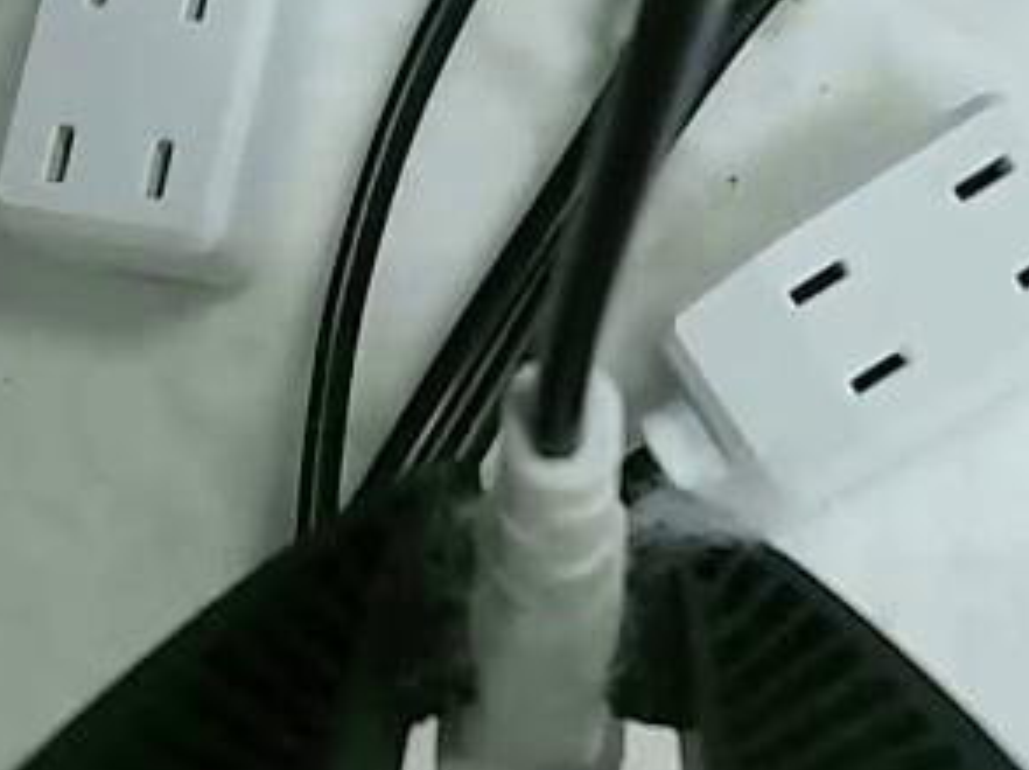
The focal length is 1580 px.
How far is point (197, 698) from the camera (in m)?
0.106
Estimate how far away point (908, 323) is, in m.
0.172
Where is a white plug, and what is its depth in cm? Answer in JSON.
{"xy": [530, 715], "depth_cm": 12.6}
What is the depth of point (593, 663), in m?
0.124
